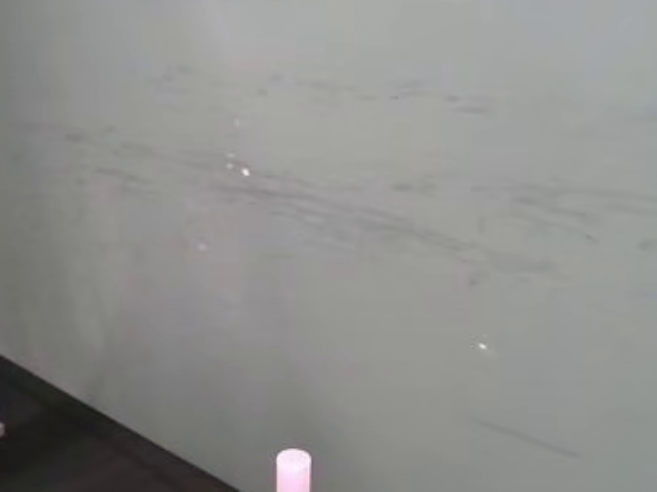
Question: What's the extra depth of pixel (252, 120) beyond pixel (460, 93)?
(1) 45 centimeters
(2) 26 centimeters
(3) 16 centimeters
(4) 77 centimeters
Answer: (3) 16 centimeters

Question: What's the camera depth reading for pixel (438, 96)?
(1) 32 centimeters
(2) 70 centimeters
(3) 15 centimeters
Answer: (2) 70 centimeters

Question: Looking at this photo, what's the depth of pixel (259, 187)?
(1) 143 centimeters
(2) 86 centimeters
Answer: (2) 86 centimeters

